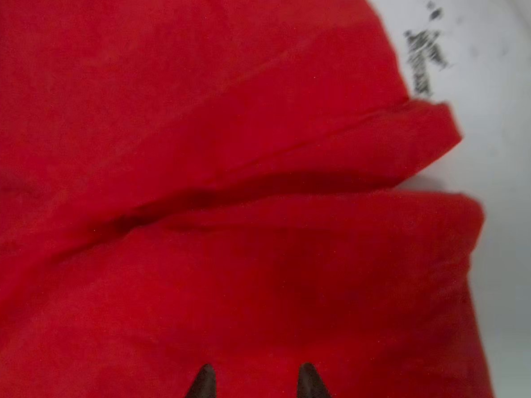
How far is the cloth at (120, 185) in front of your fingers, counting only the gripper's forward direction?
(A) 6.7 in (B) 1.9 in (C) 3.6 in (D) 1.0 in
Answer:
(C)
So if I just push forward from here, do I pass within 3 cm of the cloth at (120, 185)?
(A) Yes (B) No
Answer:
(B)
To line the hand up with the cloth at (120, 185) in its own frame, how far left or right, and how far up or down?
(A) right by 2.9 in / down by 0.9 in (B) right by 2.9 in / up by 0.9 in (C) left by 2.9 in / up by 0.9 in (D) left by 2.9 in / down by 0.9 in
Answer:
(C)
